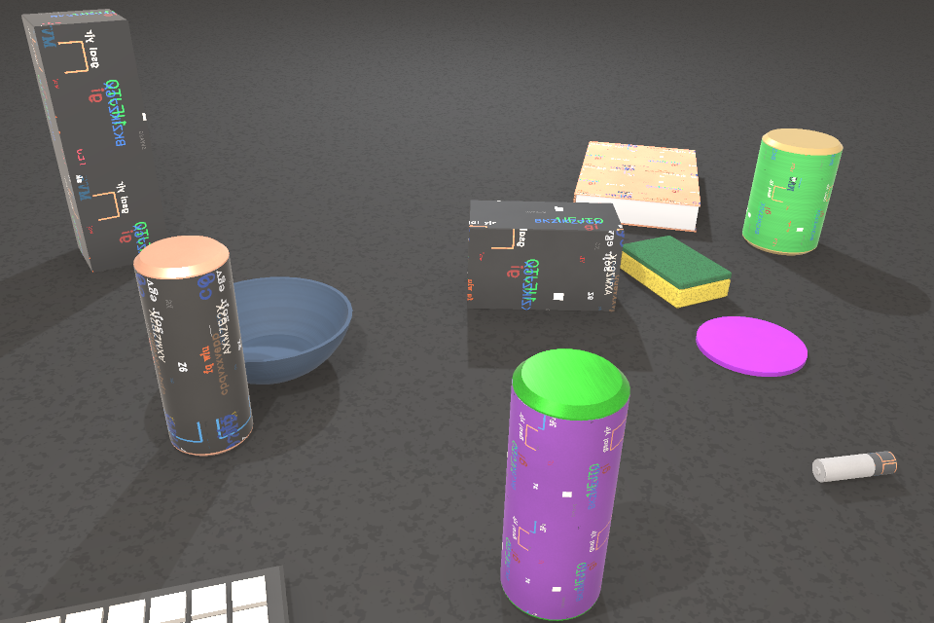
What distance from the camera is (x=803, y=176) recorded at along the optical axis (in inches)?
29.17

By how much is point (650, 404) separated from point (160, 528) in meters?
0.332

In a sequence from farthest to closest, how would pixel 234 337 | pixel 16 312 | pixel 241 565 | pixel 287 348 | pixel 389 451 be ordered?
pixel 16 312, pixel 287 348, pixel 389 451, pixel 234 337, pixel 241 565

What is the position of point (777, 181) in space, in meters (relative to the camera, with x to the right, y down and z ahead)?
(0.300, -0.125, 0.754)

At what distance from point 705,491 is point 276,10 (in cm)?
190.9

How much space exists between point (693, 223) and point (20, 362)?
63.8cm

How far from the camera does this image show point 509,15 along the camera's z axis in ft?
6.724

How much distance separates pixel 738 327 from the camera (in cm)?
65.0

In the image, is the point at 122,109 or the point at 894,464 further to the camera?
the point at 122,109

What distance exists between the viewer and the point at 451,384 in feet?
1.894

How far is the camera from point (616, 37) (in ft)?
5.915

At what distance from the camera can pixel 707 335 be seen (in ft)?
2.093

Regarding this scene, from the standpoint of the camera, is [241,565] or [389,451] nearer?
[241,565]

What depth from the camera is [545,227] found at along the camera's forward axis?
0.643 metres

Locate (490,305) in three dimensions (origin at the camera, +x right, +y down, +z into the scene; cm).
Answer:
(2.1, -0.5, 67.4)

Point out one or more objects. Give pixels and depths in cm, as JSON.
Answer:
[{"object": "can", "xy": [196, 343], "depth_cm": 45.7}, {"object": "box", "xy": [98, 131], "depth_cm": 67.1}]

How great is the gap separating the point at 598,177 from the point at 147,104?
0.751m

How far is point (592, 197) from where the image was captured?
2.756ft
